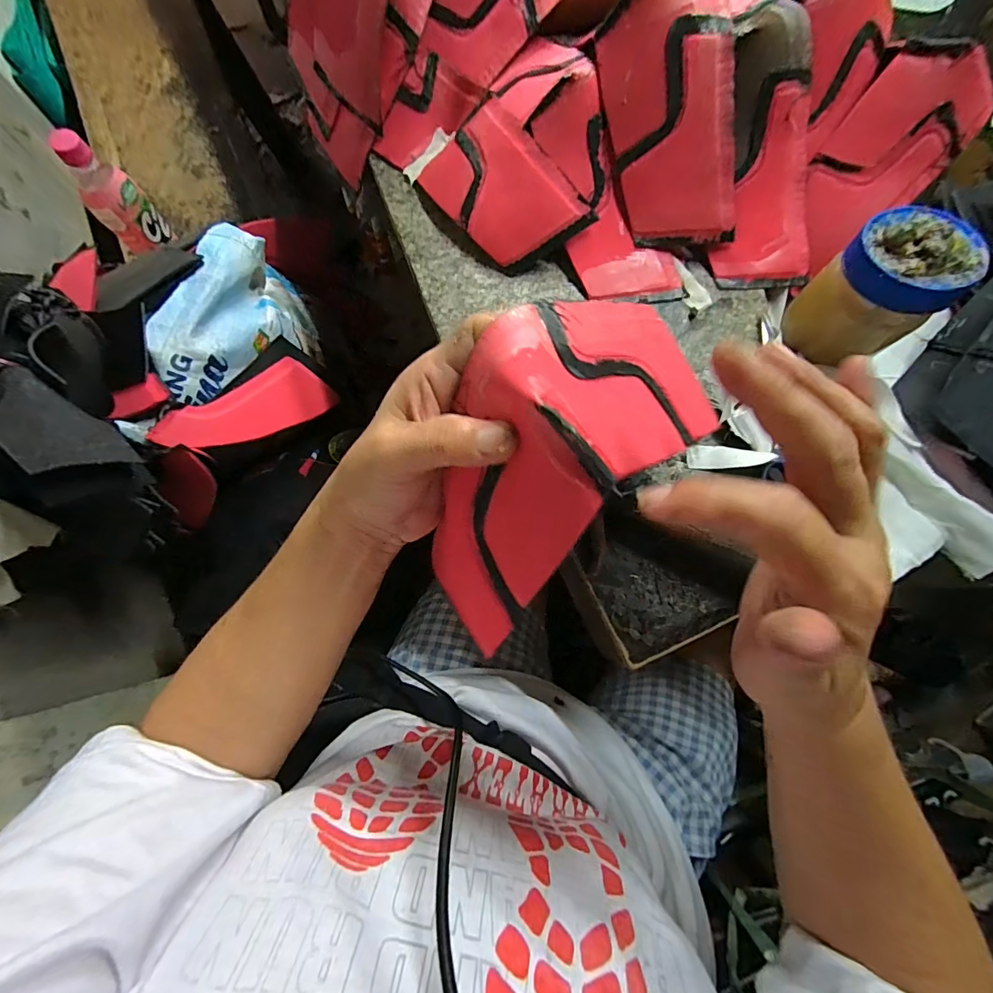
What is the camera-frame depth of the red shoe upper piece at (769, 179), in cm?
34.6
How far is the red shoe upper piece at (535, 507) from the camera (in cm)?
19.1
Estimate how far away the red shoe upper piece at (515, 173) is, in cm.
35.5
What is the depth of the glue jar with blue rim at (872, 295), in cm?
32.5
